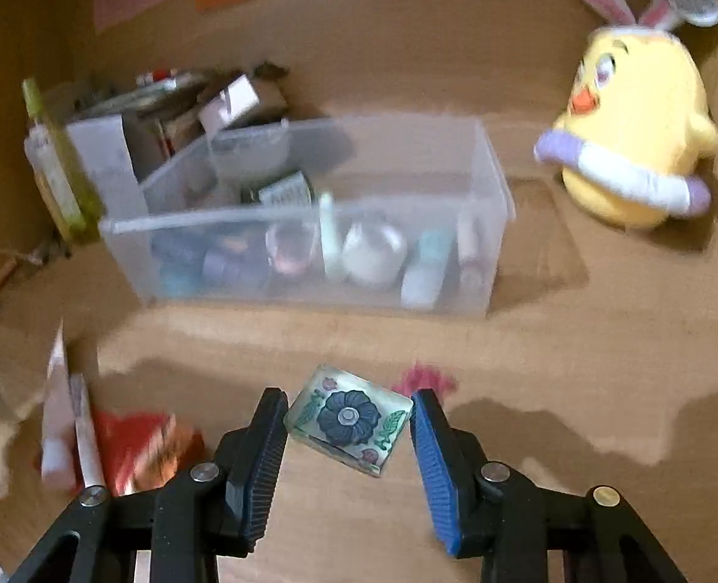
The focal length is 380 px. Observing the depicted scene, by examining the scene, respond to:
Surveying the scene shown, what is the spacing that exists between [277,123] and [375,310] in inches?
10.53

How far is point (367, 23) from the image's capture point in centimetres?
32.5

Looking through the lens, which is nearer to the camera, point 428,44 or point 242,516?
point 242,516

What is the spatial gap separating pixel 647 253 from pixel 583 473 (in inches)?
8.20

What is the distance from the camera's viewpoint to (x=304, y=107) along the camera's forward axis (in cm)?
40.4

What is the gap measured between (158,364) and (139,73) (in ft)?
1.386

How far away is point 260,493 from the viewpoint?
0.074 m

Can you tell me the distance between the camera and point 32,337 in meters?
0.255

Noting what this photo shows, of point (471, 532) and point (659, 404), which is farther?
point (659, 404)

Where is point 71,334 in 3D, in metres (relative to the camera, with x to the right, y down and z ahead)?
(-0.241, 0.033, 0.253)

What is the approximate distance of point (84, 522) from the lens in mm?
51

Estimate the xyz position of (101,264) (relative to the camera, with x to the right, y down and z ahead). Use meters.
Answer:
(-0.265, -0.030, 0.329)

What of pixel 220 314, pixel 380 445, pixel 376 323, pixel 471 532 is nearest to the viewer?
pixel 471 532

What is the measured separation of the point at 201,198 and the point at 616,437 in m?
0.368

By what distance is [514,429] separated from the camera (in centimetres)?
16.3

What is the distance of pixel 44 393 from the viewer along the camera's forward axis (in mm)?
205

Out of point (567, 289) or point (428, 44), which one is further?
point (428, 44)

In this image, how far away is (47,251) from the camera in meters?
0.370

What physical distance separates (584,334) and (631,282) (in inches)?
3.01

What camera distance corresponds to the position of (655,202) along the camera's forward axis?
195 mm

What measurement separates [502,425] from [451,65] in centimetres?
34.5

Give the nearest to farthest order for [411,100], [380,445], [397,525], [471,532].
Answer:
[471,532] → [380,445] → [397,525] → [411,100]

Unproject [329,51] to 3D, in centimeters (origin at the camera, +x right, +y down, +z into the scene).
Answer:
(-2.9, -26.1, 35.4)
